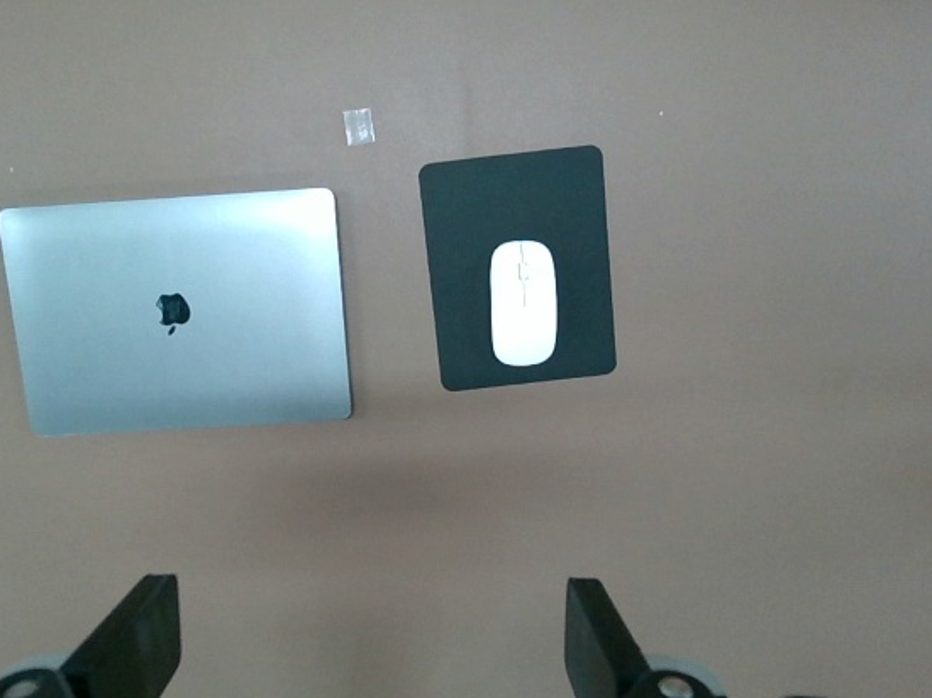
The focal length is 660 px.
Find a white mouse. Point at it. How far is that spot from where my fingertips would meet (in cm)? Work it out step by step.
Where the fingertips would meet: at (374, 592), depth: about 16.4 cm
White mouse: at (521, 268), depth: about 58.8 cm
Ahead = object depth - fingertip depth = 58.8 - 16.4 = 42.4 cm
Right of the fingertips: about 10.5 cm
Down from the fingertips: about -13.0 cm
Distance = sqrt(ahead^2 + right^2 + down^2) = sqrt(42.4^2 + 10.5^2 + (-13.0)^2) = 45.6 cm
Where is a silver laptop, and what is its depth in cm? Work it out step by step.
Location: (166, 312)
Edges: (14, 324), (342, 302)
Size in pixels = sqrt((342 - 14)^2 + (324 - 302)^2) = 329 px
Real size: about 30.2 cm
Distance from the camera = focal length * real size / size in pixels = 660 * 30.2 / 329 = 60.6 cm
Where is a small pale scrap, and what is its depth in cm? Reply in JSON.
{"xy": [360, 121], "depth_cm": 57.2}
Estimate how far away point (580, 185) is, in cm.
57.9
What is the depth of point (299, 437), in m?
0.620
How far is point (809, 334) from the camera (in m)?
0.599
